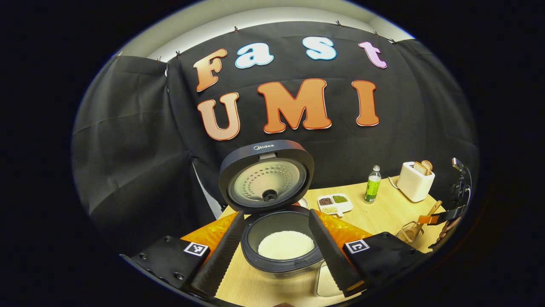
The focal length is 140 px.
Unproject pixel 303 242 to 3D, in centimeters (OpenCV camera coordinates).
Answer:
(9.6, 31.1, 33.5)

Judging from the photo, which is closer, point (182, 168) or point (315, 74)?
point (315, 74)

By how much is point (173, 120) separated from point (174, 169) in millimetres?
413

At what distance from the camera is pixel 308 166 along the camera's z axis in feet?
0.982

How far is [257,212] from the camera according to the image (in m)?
0.371

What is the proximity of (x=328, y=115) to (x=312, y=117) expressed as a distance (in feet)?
0.275

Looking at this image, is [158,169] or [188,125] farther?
[188,125]

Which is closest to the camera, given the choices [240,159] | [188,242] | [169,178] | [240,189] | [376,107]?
[188,242]

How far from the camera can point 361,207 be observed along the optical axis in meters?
0.499

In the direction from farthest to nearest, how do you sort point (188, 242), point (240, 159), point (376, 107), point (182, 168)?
point (182, 168)
point (376, 107)
point (240, 159)
point (188, 242)

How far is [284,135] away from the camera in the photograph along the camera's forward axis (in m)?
0.697

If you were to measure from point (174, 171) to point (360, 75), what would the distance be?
1310mm

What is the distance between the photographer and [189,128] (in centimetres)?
82.7

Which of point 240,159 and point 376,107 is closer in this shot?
point 240,159

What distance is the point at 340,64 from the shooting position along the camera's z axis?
1.672 feet

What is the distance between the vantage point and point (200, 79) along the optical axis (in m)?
0.685

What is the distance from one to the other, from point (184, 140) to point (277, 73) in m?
0.816

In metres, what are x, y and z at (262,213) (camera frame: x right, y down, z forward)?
(-0.033, 0.201, 0.380)

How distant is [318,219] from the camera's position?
4.47 inches

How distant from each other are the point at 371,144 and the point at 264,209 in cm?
67.6

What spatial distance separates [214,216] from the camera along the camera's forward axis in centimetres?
113.1

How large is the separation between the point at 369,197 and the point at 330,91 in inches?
24.45

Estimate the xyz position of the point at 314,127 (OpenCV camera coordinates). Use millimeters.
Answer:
(211, -159, 653)
